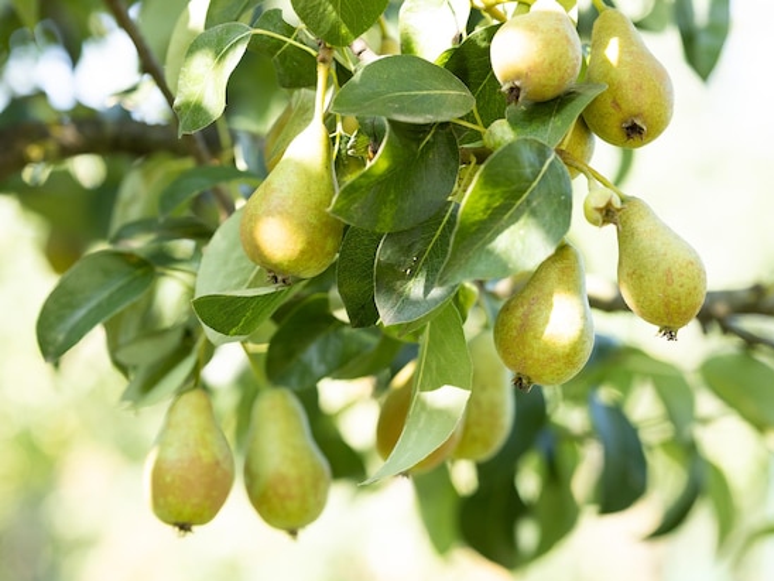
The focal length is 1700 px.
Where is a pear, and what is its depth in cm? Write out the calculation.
Location: (295, 207)
Opposite edges: (280, 277), (324, 77)
Span in the image = sqrt((324 - 280)^2 + (277 - 77)^2) = 205 px
True span: about 9.4 cm
Distance = focal length * true span / span in the image = 1700 * 9.4 / 205 = 78.0 cm
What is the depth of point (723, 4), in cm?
120.3
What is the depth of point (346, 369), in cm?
106.2
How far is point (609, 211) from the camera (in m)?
0.789
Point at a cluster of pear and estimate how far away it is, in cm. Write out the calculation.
Location: (212, 462)
Opposite edges: (147, 461), (328, 465)
Span in the image = sqrt((328 - 147)^2 + (465 - 461)^2) = 181 px
True span: about 10.2 cm
Distance = focal length * true span / span in the image = 1700 * 10.2 / 181 = 95.8 cm
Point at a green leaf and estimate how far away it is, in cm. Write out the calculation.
Location: (432, 393)
Opposite edges: (403, 471), (459, 314)
Span in the image = sqrt((459 - 403)^2 + (471 - 314)^2) = 167 px
True span: about 8.1 cm
Distance = focal length * true span / span in the image = 1700 * 8.1 / 167 = 82.5 cm
